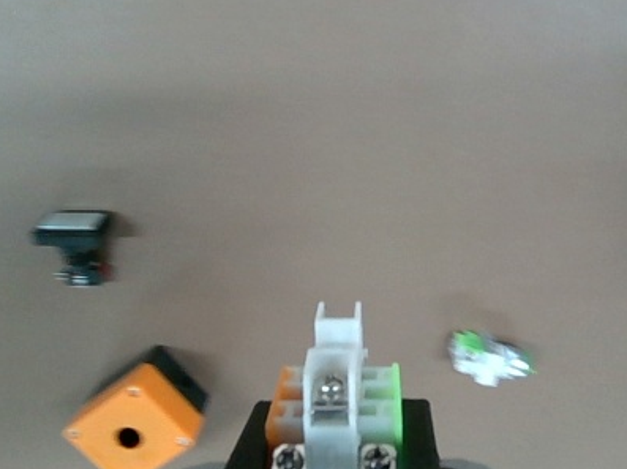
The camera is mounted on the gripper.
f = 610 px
Camera-wise, pixel <73, 179> or the terminal block at <332, 411>, which is closer?
A. the terminal block at <332, 411> B. pixel <73, 179>
A

Camera-wise, pixel <269, 236> or pixel <2, 465>, which is closer?
A. pixel <2, 465> B. pixel <269, 236>
B

Camera-wise, pixel <618, 442> or pixel <357, 411>, which is closer?
A. pixel <357, 411> B. pixel <618, 442>
A

Camera-wise, pixel <193, 221> or pixel <348, 397>, which is closer?
A. pixel <348, 397> B. pixel <193, 221>
A

Between pixel <357, 411> and the terminal block at <332, 411>, what's the distance?
0.008 metres

Measure the straight-line distance from pixel <2, 465> to pixel <348, 397>.
A. 0.239 metres B. 0.379 metres C. 0.602 metres
C

how far apart pixel <193, 221> and pixel <618, 442>
A. 0.451 metres B. 0.665 metres C. 0.306 metres D. 0.208 metres
A

